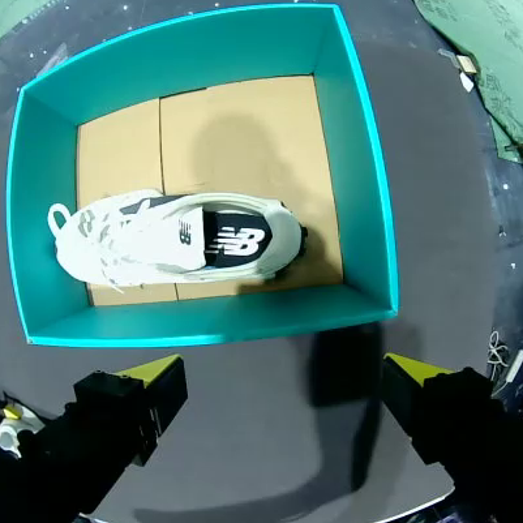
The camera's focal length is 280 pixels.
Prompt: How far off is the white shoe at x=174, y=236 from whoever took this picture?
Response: 23.4 cm

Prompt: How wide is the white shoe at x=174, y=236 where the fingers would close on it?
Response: 8.0 cm

